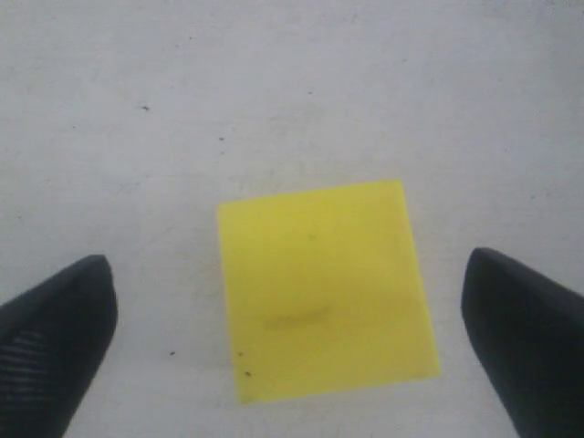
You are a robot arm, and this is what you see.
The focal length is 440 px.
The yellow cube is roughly 62 mm across.
